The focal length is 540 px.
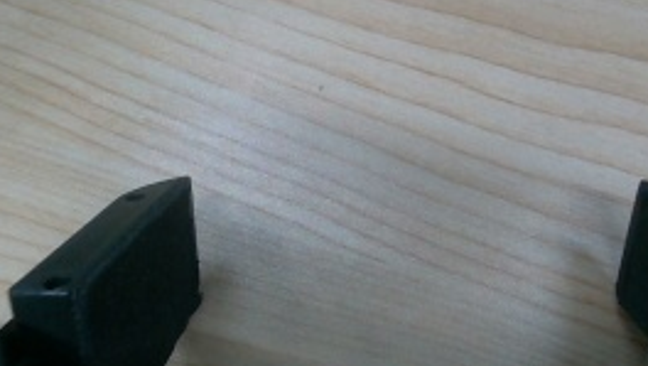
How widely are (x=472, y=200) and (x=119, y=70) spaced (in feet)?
0.29

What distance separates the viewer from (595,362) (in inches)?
3.64

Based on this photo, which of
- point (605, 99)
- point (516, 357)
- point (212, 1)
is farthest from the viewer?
point (212, 1)

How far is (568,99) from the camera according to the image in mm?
119

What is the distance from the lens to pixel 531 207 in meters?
0.11

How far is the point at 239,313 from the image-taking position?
10.1 cm

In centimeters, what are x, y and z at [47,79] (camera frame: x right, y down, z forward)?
(-6.5, -2.4, 13.0)

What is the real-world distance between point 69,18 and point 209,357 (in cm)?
9.5

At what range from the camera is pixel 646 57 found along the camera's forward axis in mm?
123

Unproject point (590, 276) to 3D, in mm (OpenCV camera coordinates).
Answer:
(51, 18, 100)

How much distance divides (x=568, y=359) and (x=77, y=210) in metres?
0.10

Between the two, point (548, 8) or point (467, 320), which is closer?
point (467, 320)

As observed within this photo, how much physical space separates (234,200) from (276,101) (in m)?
0.03

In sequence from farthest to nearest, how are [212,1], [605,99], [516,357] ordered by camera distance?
1. [212,1]
2. [605,99]
3. [516,357]

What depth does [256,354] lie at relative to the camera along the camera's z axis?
9.7 centimetres

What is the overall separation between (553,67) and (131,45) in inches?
4.02

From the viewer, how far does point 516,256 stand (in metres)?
0.10

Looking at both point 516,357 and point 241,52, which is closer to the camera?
point 516,357

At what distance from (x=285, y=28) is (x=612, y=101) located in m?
0.08

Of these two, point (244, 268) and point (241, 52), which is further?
point (241, 52)

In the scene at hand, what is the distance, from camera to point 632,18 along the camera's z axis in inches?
5.09

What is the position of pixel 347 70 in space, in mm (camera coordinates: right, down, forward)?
(6, -27, 126)

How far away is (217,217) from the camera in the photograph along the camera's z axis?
0.362 feet
